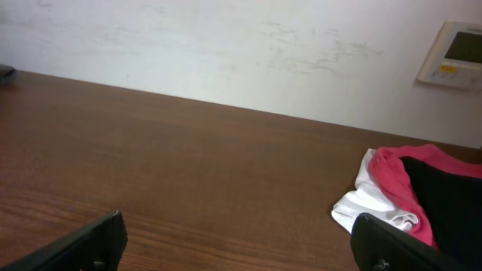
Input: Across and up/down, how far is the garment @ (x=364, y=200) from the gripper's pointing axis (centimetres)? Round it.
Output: The gripper should go 19 centimetres right and 17 centimetres down.
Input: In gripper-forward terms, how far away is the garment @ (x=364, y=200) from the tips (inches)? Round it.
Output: About 9 inches.
